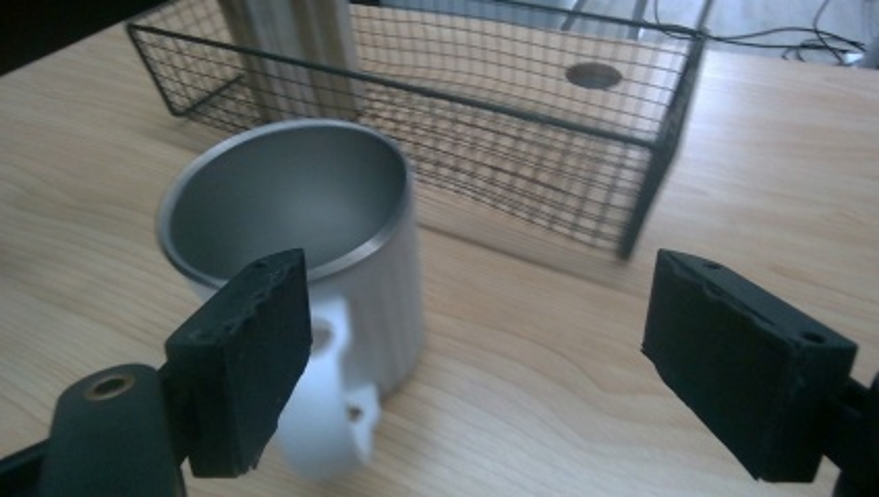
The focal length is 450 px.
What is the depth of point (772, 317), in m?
0.064
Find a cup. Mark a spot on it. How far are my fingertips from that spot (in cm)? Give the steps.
Where the fingertips would meet: at (474, 274), depth ≈ 11.2 cm
Cup: at (301, 185), depth ≈ 20.1 cm
Forward = object depth - fingertip depth = 20.1 - 11.2 = 8.9 cm
Right of the fingertips ≈ -7.0 cm
Down from the fingertips ≈ -3.5 cm
Distance = sqrt(forward^2 + right^2 + down^2) = sqrt(8.9^2 + (-7.0)^2 + (-3.5)^2) = 11.9 cm
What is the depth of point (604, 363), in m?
0.216
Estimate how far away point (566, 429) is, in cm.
19.7
